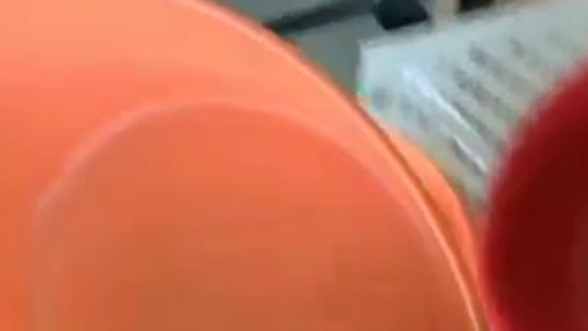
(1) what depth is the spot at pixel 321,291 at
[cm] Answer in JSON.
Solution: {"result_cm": 13.1}
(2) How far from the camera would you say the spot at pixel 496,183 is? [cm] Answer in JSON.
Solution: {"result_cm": 19.7}
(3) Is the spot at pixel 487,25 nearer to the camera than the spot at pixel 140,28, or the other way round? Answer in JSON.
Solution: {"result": "spot at pixel 140,28"}
